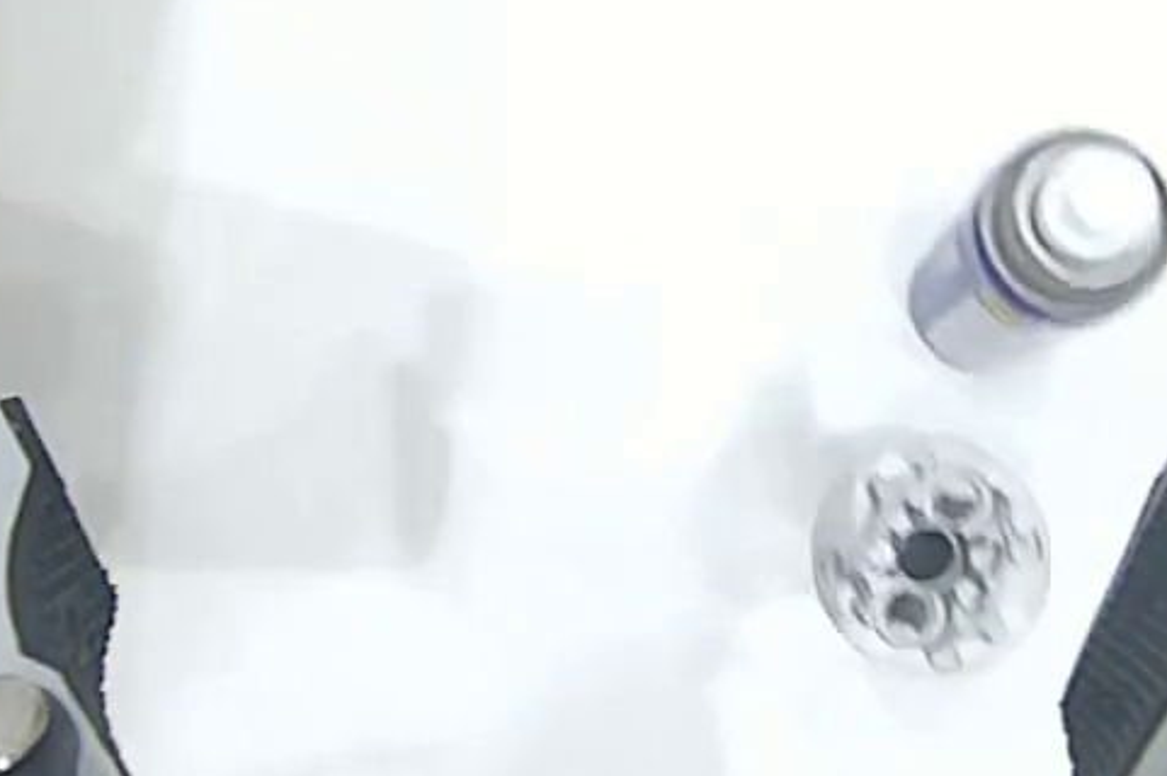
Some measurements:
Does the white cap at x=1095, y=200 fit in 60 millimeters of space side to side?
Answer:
Yes
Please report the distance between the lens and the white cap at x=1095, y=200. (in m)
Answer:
0.248 meters
